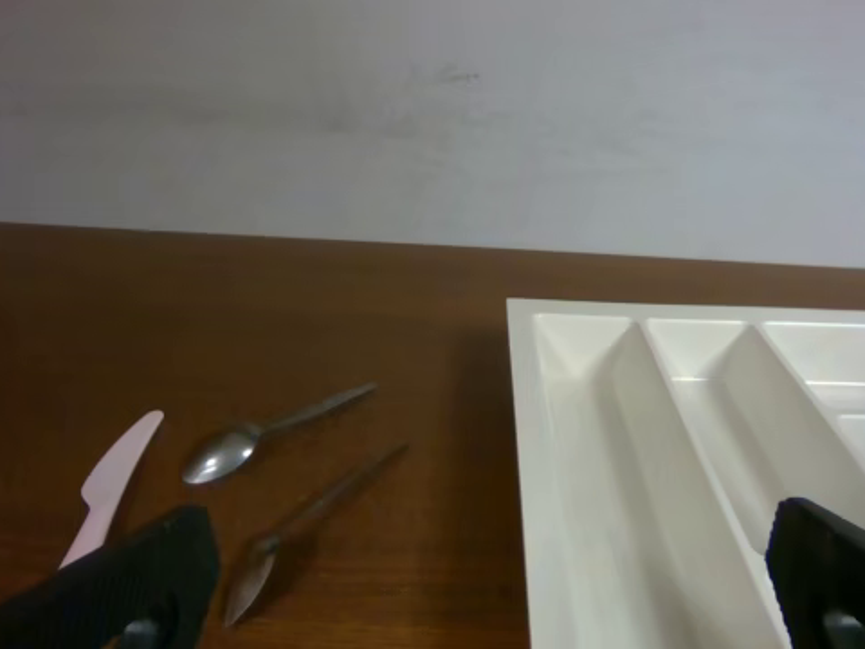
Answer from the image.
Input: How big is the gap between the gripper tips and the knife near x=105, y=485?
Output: That's about 31.0cm.
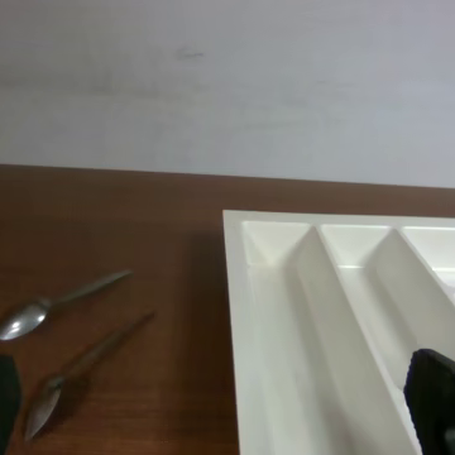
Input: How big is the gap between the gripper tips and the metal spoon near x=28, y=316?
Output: That's about 27.8cm.
